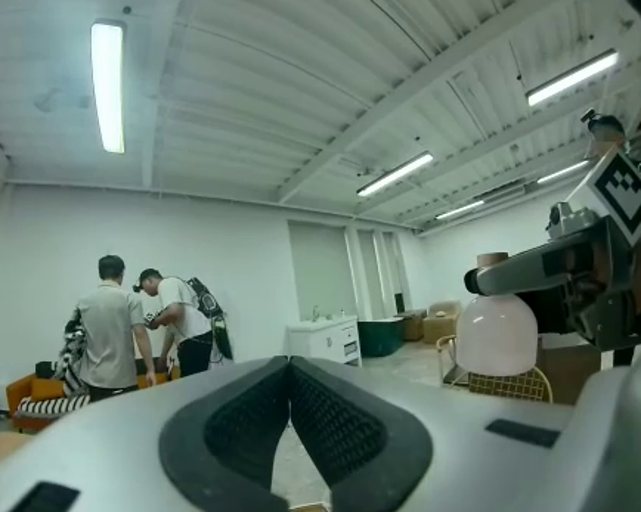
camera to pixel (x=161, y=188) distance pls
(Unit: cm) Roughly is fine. 233 centimeters
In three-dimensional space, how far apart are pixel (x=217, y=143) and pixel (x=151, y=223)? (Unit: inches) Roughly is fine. 53 inches
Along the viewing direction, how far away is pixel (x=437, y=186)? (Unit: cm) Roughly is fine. 420 centimeters
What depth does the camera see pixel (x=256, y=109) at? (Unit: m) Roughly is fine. 1.80 meters
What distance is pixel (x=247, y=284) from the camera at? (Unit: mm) 3013 millimeters
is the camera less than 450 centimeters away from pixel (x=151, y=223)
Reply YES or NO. YES
